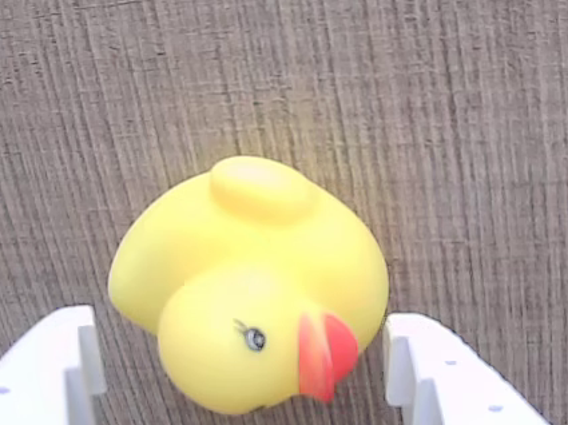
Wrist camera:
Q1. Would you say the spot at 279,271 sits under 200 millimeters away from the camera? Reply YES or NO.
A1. YES.

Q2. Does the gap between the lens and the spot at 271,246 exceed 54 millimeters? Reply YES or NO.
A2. YES.

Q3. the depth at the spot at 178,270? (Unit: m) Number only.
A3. 0.099

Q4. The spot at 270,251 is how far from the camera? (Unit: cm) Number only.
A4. 9.6

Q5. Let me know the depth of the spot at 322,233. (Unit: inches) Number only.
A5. 3.8

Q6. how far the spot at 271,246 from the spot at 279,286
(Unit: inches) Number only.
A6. 0.2

